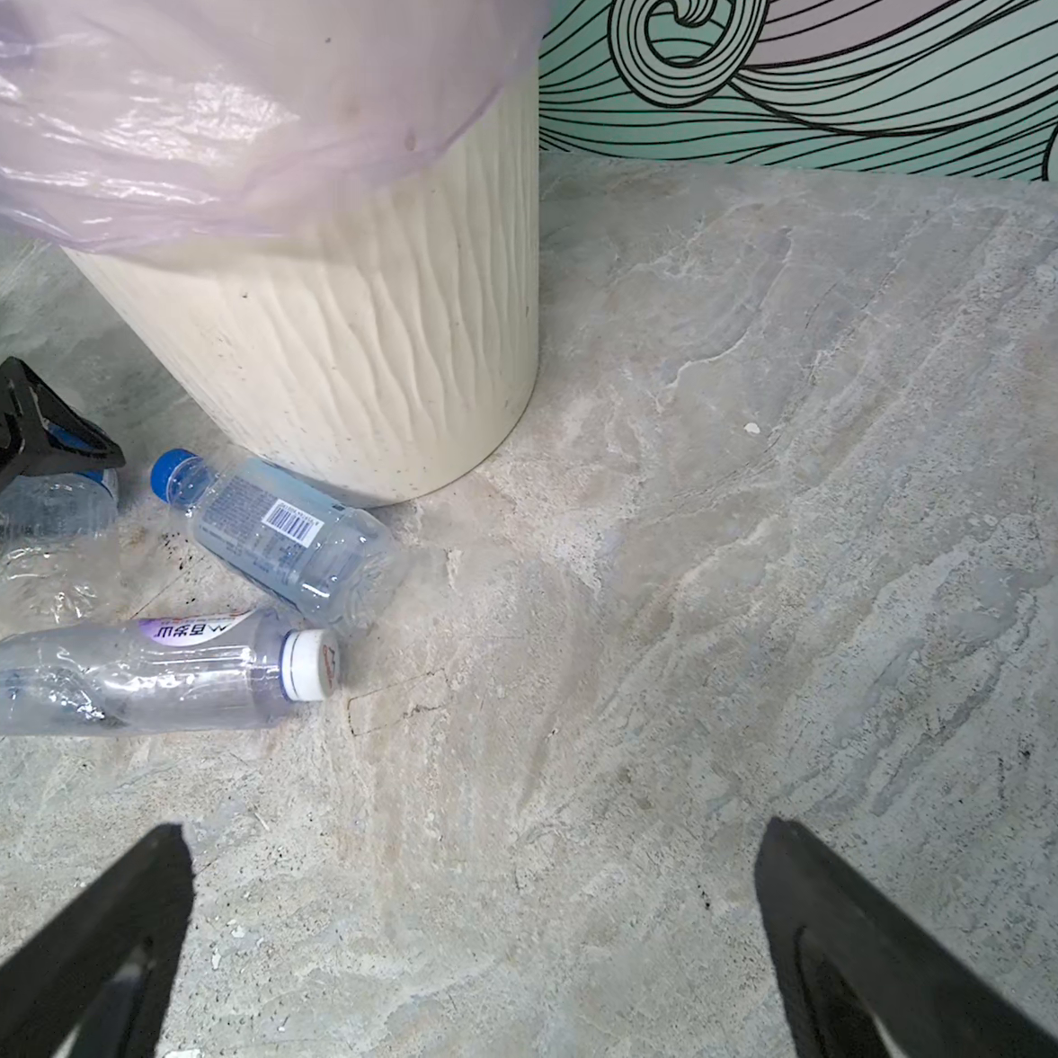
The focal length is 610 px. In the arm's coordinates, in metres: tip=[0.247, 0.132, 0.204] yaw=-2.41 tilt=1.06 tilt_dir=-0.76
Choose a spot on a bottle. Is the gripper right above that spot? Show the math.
Bottle: pixel (204, 670)
Spot straight below the gripper: (531, 907)
Error right in the image ~ -0.146 m
Error up in the image ~ 0.090 m
Image right, in the arm's axes = (cos(yaw), sin(yaw)) = (cos(-2.41), sin(-2.41)) = (-0.744, -0.668)
Image up, in the arm's axes = (-sin(yaw), cos(yaw)) = (0.668, -0.744)
Move = error right * image right + error up * image up = -0.146 * (-0.744, -0.668) + 0.090 * (0.668, -0.744) = (0.169, 0.031) m
Target = tip + move = (0.247, 0.132) + (0.169, 0.031) = (0.416, 0.163) m
Length of the move = sqrt(0.169**2 + 0.031**2) = 0.172 m
Lined up (within 0.02 m)? 0.172 >= 0.02, so no
